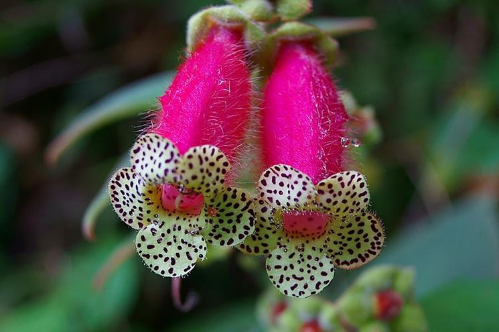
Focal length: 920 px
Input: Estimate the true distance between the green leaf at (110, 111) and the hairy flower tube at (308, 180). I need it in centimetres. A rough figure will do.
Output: Around 7 centimetres.
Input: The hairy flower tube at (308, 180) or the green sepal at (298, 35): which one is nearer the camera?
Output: The closer one is the hairy flower tube.
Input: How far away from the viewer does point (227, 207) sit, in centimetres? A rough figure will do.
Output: Estimated at 13 centimetres.
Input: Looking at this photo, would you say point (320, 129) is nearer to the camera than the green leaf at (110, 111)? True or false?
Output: True
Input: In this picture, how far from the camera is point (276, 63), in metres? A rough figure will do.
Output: Its depth is about 0.16 metres.
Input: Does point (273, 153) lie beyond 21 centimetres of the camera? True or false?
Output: False
